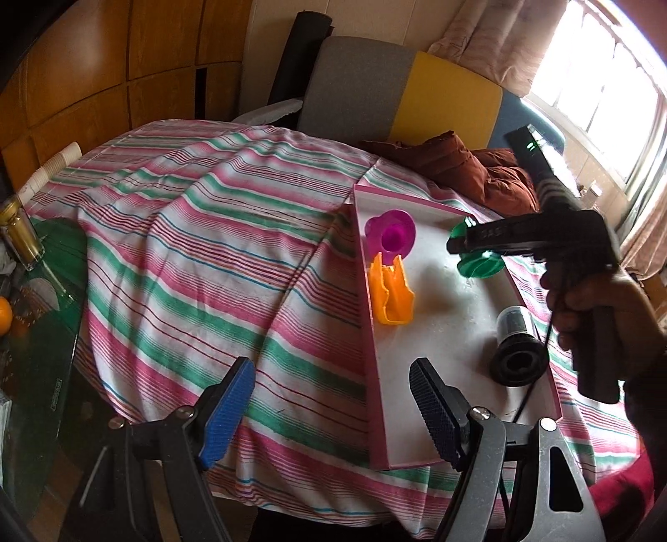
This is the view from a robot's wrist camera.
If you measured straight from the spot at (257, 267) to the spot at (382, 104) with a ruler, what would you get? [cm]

Approx. 92.0 centimeters.

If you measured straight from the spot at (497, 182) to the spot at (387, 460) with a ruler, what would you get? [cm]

Approx. 54.7 centimeters.

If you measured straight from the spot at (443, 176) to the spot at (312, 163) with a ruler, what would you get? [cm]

Approx. 25.0 centimeters.

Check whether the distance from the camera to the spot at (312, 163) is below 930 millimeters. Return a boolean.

True

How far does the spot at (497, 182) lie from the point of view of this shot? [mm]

Approx. 422 millimeters.

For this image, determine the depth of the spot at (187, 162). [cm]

Approx. 34.5 centimeters.

